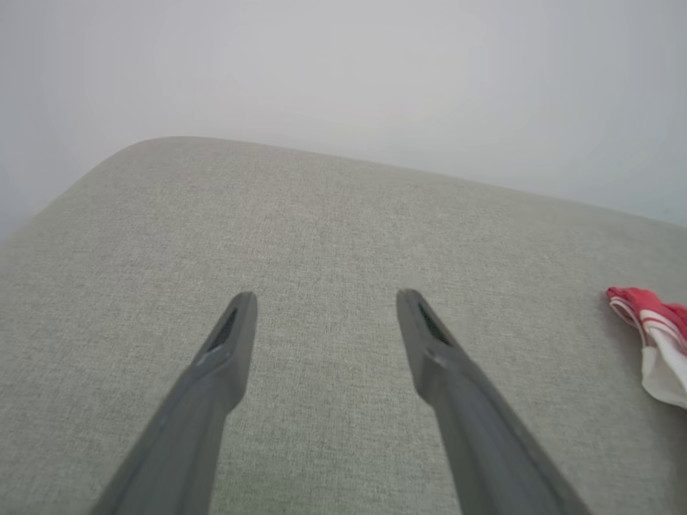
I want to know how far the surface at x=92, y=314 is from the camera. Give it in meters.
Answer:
about 0.210 m
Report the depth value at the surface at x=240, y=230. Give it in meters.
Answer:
about 0.288 m
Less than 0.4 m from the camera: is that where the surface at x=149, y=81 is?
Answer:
no
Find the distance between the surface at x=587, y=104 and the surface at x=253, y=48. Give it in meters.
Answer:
about 0.522 m
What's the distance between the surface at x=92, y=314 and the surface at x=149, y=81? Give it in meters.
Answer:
about 0.453 m
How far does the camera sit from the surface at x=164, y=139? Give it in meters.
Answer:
about 0.423 m
